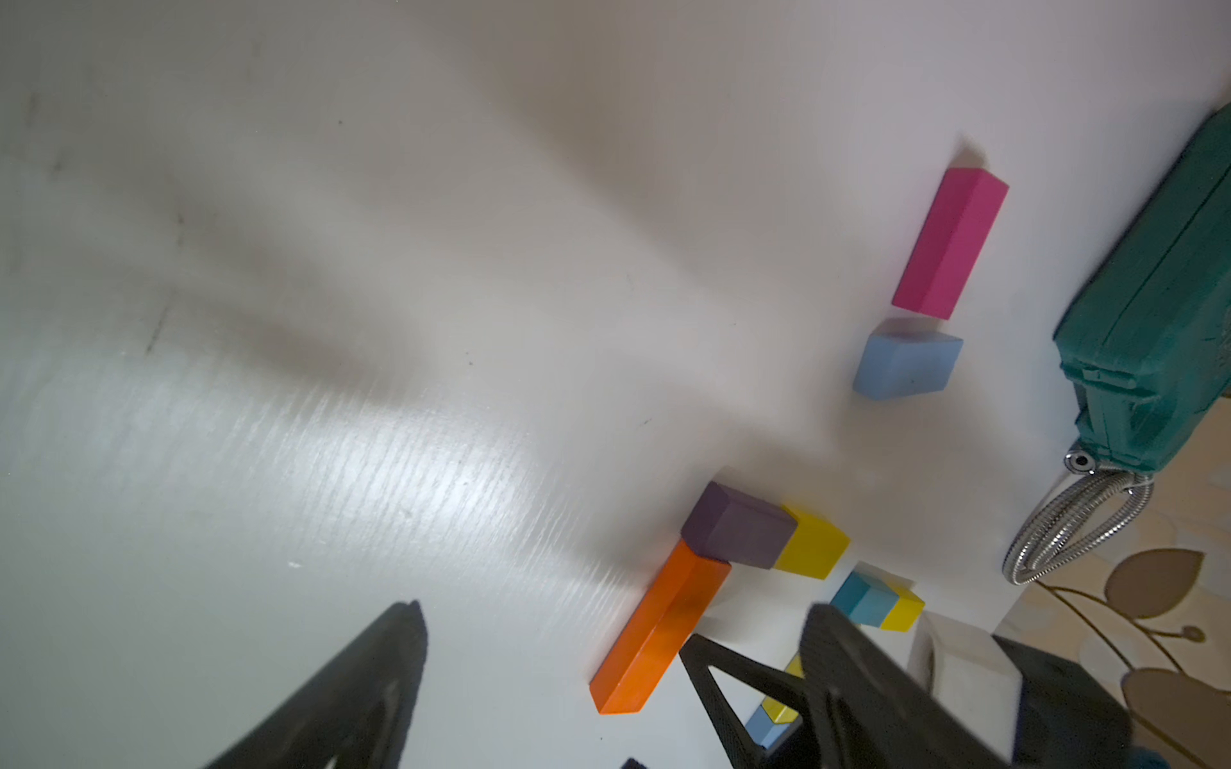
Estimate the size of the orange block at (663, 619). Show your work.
Physical span ≈ 8.9 cm
Edges: (605, 714), (703, 557)
Span in the image = √((703 − 605)² + (714 − 557)²) = 185 px
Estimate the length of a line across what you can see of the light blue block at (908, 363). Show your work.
Physical span ≈ 3.1 cm
Edges: (907, 332), (909, 395)
Span in the image = √((909 − 907)² + (395 − 332)²) = 63 px
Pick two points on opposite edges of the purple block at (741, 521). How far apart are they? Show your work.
Physical span ≈ 3.2 cm
Edges: (726, 560), (751, 496)
Span in the image = √((751 − 726)² + (560 − 496)²) = 69 px
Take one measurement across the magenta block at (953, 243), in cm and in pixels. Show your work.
Physical span ≈ 2.9 cm
Edges: (922, 230), (978, 254)
Span in the image = √((978 − 922)² + (254 − 230)²) = 61 px
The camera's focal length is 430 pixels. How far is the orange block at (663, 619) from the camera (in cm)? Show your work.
Distance from the camera = focal length × physical span / span in the image = 430 × 8.9 / 185 = 20.7 cm
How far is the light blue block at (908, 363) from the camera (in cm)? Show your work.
Distance from the camera = focal length × physical span / span in the image = 430 × 3.1 / 63 = 21.2 cm
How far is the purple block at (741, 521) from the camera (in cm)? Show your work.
Distance from the camera = focal length × physical span / span in the image = 430 × 3.2 / 69 = 19.9 cm
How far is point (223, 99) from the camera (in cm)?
8.8
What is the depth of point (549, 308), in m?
0.135
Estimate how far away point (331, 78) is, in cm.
9.4
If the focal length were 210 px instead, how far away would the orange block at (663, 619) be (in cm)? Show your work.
Distance from the camera = focal length × physical span / span in the image = 210 × 8.9 / 185 = 10.1 cm
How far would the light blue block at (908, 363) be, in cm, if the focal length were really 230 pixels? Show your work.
Distance from the camera = focal length × physical span / span in the image = 230 × 3.1 / 63 = 11.3 cm
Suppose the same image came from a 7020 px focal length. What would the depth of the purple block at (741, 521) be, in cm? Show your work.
Distance from the camera = focal length × physical span / span in the image = 7020 × 3.2 / 69 = 325.6 cm
